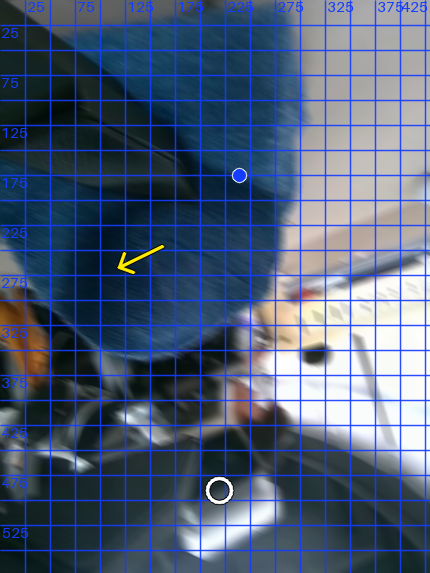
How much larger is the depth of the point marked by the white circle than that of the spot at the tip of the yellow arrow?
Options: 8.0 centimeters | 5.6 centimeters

5.6 centimeters

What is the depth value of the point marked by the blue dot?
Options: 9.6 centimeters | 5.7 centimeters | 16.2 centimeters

9.6 centimeters

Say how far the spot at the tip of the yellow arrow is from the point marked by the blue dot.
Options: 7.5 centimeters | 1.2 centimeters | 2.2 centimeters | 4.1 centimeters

4.1 centimeters

